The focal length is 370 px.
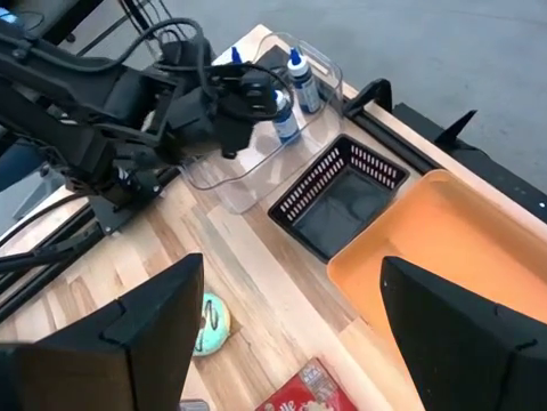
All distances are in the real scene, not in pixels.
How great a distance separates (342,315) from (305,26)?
1.84 metres

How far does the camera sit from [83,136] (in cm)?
50.2

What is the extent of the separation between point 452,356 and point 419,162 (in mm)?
469

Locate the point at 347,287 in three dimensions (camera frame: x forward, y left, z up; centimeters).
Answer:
(47.7, -9.3, -10.4)

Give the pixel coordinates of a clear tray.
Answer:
(235, 171)

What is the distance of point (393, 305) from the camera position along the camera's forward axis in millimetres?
98

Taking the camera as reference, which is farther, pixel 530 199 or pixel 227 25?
pixel 227 25

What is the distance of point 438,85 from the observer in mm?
1552

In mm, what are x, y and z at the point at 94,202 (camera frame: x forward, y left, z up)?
(638, 316, 5)

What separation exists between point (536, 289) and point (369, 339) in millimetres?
189

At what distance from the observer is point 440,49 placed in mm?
1625

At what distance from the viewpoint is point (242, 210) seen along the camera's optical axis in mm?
576

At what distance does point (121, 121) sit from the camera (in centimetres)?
37.2

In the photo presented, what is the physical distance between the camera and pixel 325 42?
6.092 feet

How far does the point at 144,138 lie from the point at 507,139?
140.2 centimetres

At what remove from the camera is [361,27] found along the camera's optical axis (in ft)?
5.98

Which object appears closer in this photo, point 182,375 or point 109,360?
point 109,360

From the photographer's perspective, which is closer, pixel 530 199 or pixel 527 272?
pixel 527 272
